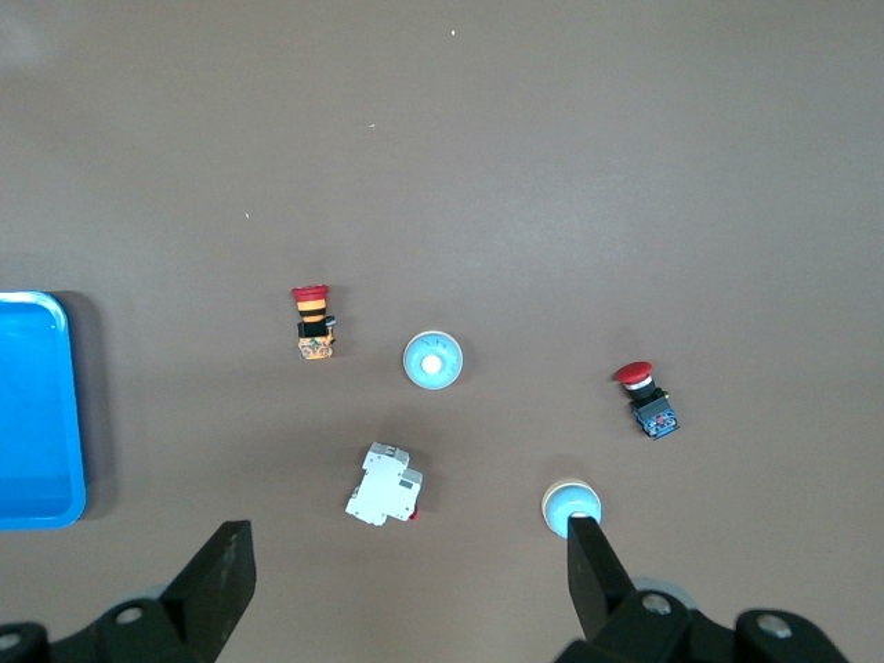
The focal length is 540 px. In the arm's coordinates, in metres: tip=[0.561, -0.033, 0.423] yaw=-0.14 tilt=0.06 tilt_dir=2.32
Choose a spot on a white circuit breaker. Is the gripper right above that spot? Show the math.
White circuit breaker: at (388, 491)
Where the gripper would land: (449, 361)
Offset right in the picture ≈ -0.066 m
Offset up in the picture ≈ -0.139 m
Picture right, in the arm's axes = (cos(yaw), sin(yaw)) = (cos(-0.14), sin(-0.14)) = (0.990, -0.140)
Picture up, in the arm's axes = (-sin(yaw), cos(yaw)) = (0.140, 0.990)
Move = offset right · picture right + offset up · picture up = -0.066 · (0.990, -0.140) + (-0.139) · (0.140, 0.990) = (-0.085, -0.128) m
Target = tip + move = (0.561, -0.033) + (-0.085, -0.128) = (0.476, -0.161) m
Distance to move = √((-0.085)² + (-0.128)²) = 0.154 m
Lined up (within 0.02 m)? 0.154 ≥ 0.02, so no
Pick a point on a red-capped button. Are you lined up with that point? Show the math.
Red-capped button: at (637, 372)
Where the gripper would land: (449, 361)
Offset right in the picture ≈ 0.196 m
Offset up in the picture ≈ -0.014 m
Picture right, in the arm's axes = (cos(yaw), sin(yaw)) = (cos(-0.14), sin(-0.14)) = (0.990, -0.140)
Picture up, in the arm's axes = (-sin(yaw), cos(yaw)) = (0.140, 0.990)
Move = offset right · picture right + offset up · picture up = 0.196 · (0.990, -0.140) + (-0.014) · (0.140, 0.990) = (0.192, -0.041) m
Target = tip + move = (0.561, -0.033) + (0.192, -0.041) = (0.753, -0.074) m
Distance to move = √(0.192² + (-0.041)²) = 0.196 m
Lined up (within 0.02 m)? 0.196 ≥ 0.02, so no
